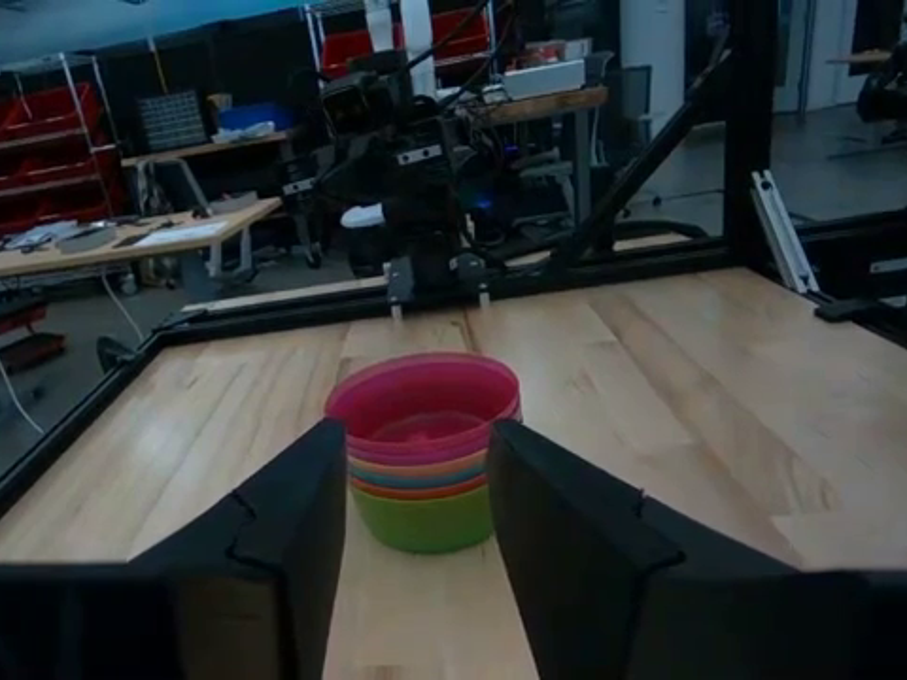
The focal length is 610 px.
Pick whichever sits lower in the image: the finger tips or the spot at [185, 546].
the spot at [185, 546]
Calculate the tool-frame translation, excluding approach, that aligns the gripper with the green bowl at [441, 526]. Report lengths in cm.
2.8 cm right, 15.8 cm down
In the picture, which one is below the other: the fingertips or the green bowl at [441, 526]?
the green bowl at [441, 526]
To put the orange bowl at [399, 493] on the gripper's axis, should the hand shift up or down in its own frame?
down
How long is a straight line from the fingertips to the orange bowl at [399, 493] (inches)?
~9.3 in
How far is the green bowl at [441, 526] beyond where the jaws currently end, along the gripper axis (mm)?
~193 mm
